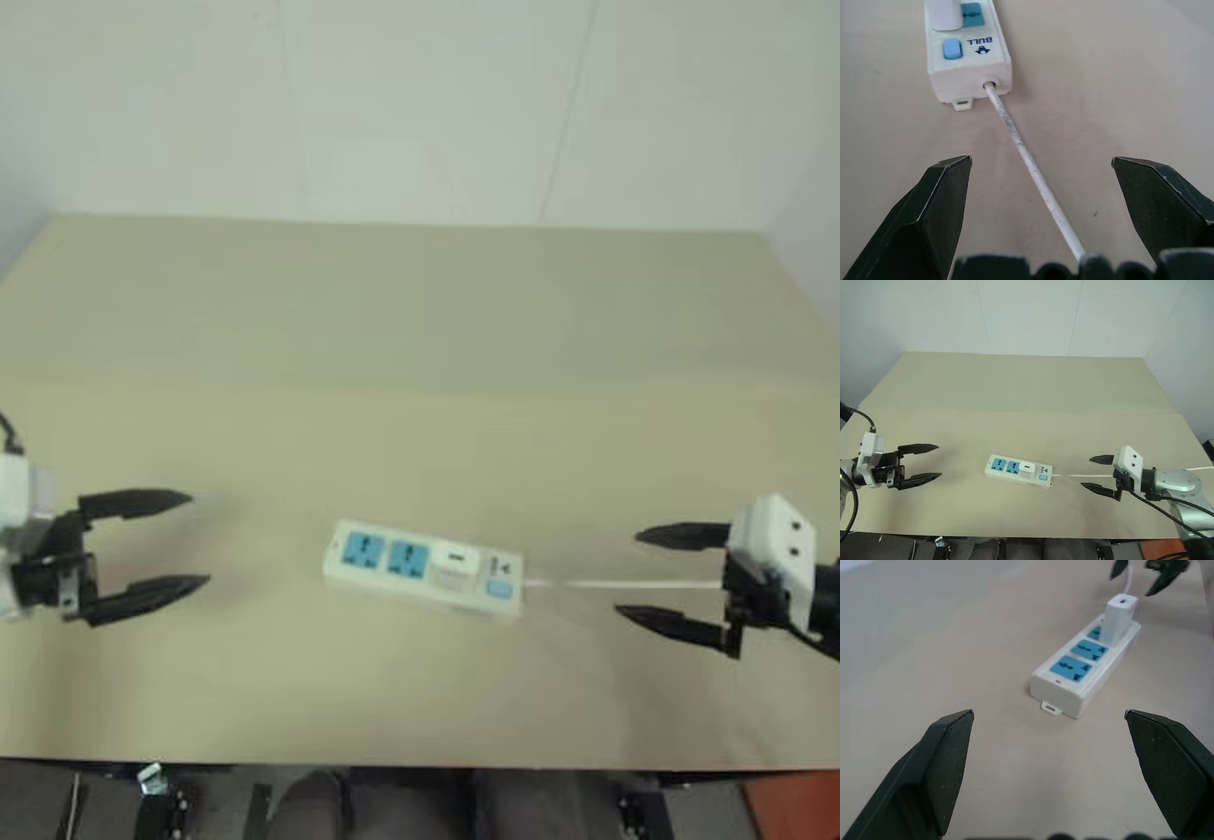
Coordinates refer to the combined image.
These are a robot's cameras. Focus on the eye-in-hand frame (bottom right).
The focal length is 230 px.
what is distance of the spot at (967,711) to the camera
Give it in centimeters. 9.5 cm
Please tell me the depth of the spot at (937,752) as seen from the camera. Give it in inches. 2.6 in
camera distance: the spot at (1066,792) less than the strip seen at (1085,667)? yes
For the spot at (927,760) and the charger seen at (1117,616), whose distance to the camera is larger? the charger seen at (1117,616)
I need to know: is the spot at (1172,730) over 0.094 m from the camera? no
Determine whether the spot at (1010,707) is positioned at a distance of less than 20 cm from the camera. no
